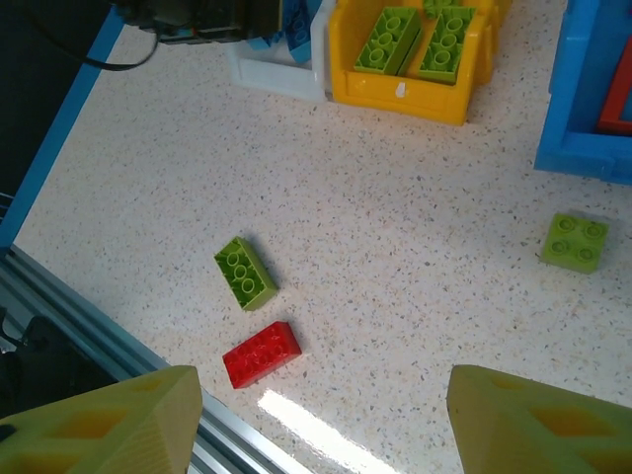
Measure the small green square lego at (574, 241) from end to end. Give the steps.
Actual size: about 3.6 cm
Edges: (567, 268), (582, 217)
Apparent size = sqrt((582 - 567)^2 + (268 - 217)^2) = 53 px
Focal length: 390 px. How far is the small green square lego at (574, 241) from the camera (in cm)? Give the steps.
Depth = focal length * actual size / apparent size = 390 * 3.6 / 53 = 26.5 cm
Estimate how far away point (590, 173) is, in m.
0.249
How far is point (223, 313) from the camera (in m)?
0.375
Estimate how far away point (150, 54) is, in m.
0.485
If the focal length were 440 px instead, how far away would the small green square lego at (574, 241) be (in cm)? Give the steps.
Depth = focal length * actual size / apparent size = 440 * 3.6 / 53 = 29.9 cm
